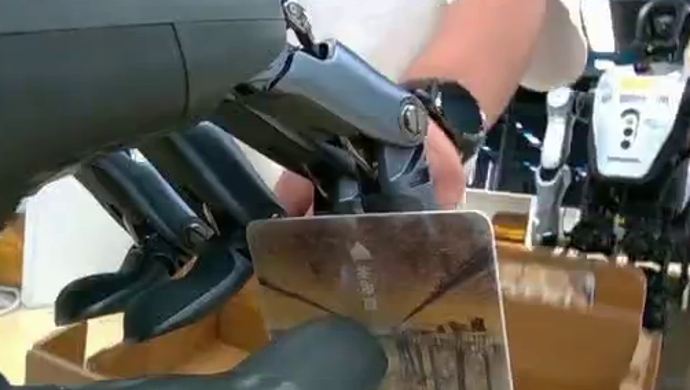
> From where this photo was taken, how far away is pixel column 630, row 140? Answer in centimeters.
179.6 cm
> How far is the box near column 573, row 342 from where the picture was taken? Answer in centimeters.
21.1 cm
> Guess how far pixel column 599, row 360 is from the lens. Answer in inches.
8.1 in
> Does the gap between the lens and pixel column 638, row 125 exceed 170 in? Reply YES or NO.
NO
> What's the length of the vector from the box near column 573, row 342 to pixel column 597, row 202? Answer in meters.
1.891 m
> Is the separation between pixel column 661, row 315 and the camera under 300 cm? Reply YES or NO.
YES
